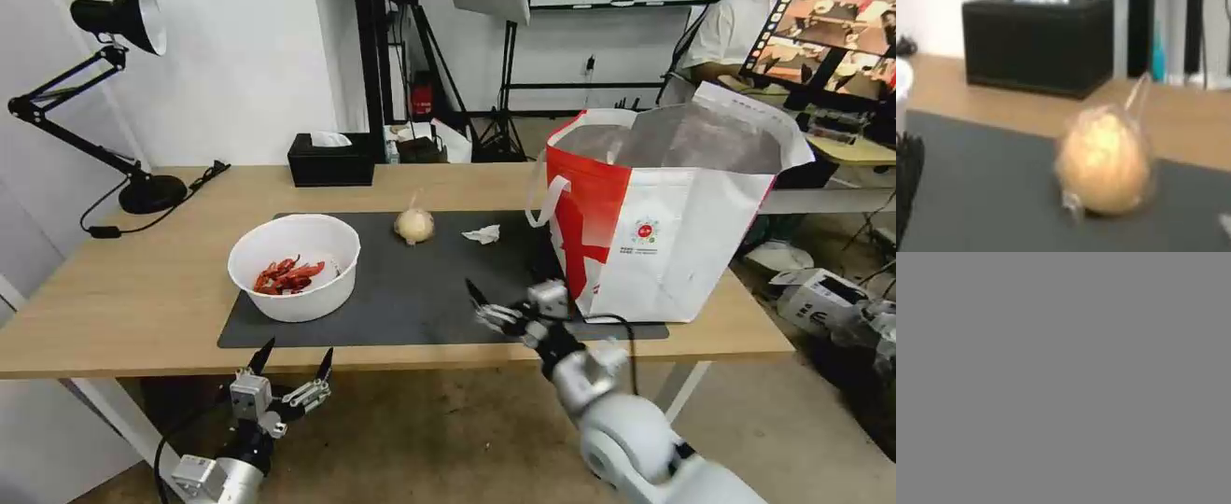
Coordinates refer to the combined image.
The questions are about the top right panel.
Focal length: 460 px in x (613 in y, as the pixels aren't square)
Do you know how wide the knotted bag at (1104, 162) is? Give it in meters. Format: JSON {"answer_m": 0.080}
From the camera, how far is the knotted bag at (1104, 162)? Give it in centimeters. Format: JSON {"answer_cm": 37.4}
